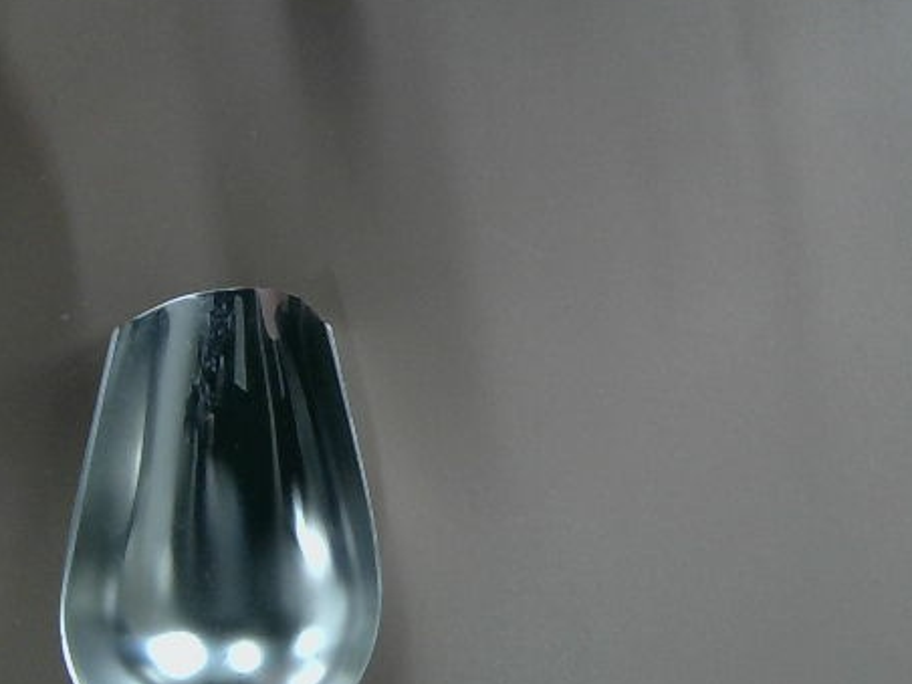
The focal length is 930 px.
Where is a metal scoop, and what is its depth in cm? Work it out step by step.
Position in the image: (224, 563)
Edge pixels: (67, 556), (378, 556)
Apparent span = 378 - 67 = 311 px
Actual span ≈ 9.4 cm
Depth = focal length · actual span / apparent span = 930 · 9.4 / 311 = 28.1 cm
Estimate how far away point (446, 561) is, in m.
0.33
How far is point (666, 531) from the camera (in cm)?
32.9
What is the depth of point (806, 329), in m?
0.33
